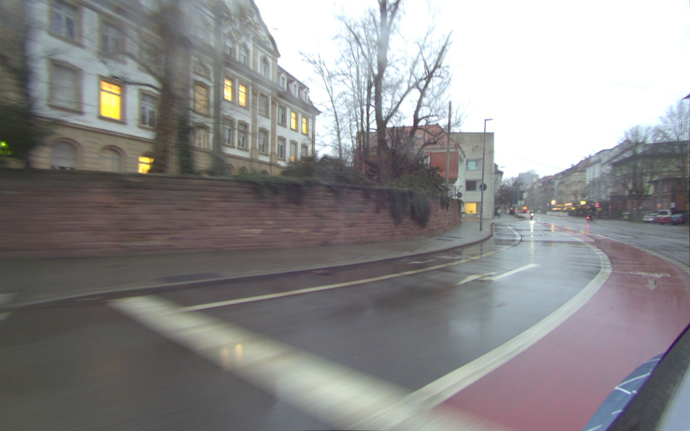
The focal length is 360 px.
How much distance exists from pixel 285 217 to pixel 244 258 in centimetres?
287

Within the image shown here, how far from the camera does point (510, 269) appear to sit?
32.0 ft

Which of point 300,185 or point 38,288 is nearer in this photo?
point 38,288

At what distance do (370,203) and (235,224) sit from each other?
6184 mm

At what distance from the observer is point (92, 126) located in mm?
24286

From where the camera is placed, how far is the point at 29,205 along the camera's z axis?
9.56 metres

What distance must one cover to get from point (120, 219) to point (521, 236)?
21.7 m

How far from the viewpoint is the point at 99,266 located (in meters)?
8.66

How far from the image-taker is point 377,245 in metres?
14.6

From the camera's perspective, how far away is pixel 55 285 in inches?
268

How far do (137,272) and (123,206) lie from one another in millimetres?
3381

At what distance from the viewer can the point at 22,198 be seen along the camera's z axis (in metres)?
9.49

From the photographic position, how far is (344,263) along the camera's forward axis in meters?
10.2

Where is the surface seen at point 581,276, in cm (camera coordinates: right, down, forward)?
(590, 153, 873)

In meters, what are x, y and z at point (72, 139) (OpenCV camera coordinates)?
(-17.62, -4.56, 23.42)

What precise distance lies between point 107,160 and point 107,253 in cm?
1918

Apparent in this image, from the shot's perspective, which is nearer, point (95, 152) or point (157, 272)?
point (157, 272)

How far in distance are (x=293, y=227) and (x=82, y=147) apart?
1950 centimetres

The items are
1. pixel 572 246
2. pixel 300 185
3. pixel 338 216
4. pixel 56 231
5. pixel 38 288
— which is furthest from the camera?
pixel 572 246

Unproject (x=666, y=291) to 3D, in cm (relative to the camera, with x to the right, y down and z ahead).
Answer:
(634, 151, 694)

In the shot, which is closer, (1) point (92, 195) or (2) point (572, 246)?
(1) point (92, 195)

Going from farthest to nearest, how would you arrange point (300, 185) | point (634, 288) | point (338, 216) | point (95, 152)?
point (95, 152)
point (338, 216)
point (300, 185)
point (634, 288)

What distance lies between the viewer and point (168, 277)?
7749mm
